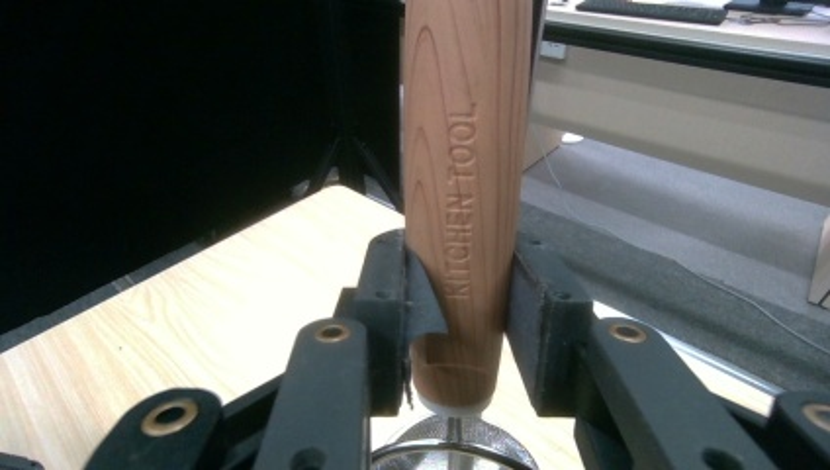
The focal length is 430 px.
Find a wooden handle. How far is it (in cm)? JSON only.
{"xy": [468, 34], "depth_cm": 7.4}
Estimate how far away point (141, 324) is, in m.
0.49
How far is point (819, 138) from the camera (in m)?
1.18
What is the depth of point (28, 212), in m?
0.78
